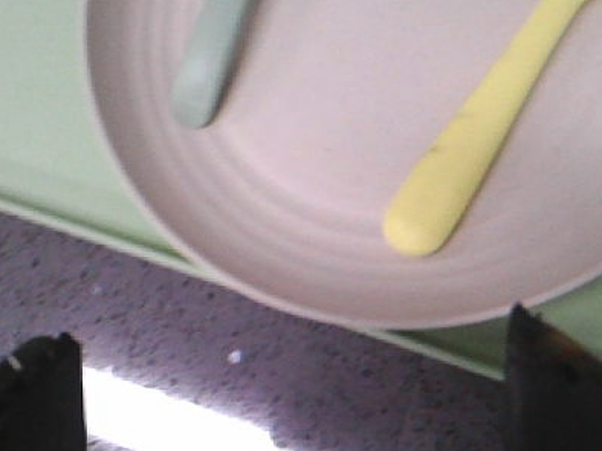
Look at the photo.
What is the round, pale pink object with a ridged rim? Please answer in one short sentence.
It is a plate.
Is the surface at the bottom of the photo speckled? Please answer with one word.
Yes
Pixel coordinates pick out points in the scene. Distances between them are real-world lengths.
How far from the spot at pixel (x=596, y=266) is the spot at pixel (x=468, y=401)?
approximately 62 mm
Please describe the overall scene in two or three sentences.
A pale pink plate rests on a light green surface, with the handle-like ends of a yellow utensil and a grey-green utensil visible on it. Below is a dark, speckled surface with a bright reflection of light. Dark gripper fingers appear at the lower corners of the view.
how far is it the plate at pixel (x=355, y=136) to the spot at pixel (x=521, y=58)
approximately 63 mm
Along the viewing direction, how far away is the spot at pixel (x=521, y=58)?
approximately 263 mm
